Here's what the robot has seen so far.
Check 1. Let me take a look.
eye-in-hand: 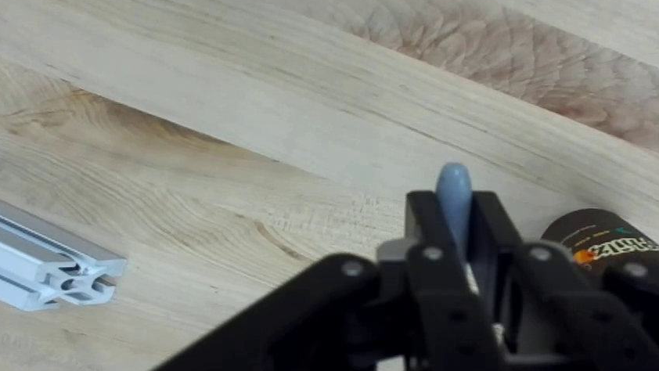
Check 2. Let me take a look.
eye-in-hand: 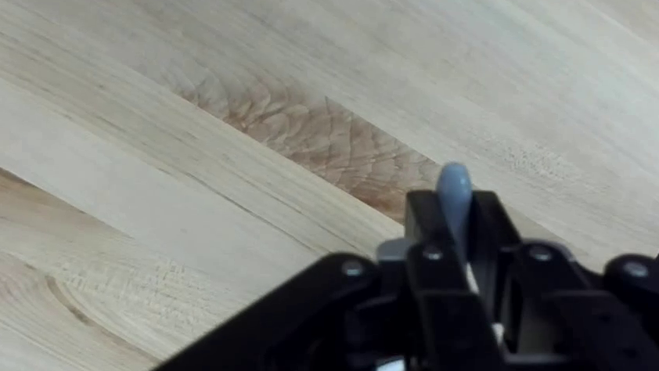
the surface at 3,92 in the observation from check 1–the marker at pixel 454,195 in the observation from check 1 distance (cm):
29.6
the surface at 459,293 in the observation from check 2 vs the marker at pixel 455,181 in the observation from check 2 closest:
surface at 459,293 in the observation from check 2
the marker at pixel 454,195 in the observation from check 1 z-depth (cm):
16.0
